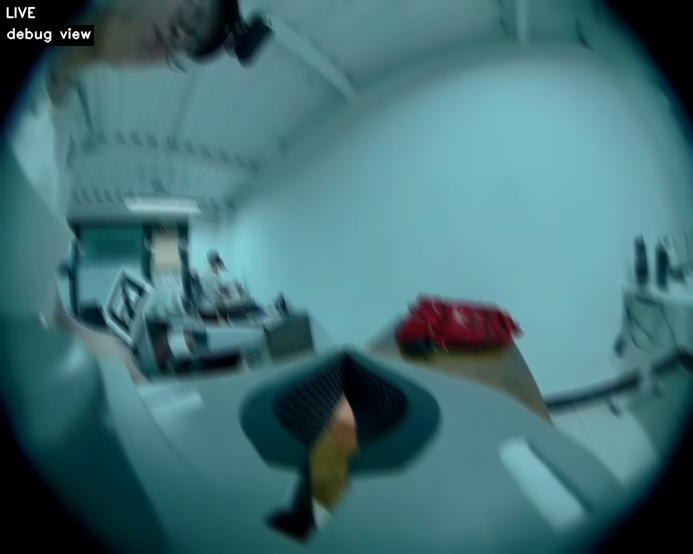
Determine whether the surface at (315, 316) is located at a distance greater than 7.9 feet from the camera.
No.
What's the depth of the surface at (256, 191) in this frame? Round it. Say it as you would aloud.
Seven feet.
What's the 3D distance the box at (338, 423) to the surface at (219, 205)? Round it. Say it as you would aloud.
Fourteen feet.
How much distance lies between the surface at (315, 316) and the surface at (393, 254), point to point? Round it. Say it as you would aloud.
Three feet.
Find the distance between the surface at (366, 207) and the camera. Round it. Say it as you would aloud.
Four feet.
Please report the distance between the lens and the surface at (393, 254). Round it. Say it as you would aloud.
Three feet.
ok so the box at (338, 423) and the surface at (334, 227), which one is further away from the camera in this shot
The surface at (334, 227).
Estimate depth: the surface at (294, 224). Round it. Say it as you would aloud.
Five feet.
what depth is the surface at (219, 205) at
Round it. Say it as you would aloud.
Nine feet.
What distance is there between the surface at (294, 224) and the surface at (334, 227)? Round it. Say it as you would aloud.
Two feet.
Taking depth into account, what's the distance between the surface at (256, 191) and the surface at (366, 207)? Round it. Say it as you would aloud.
Six feet.
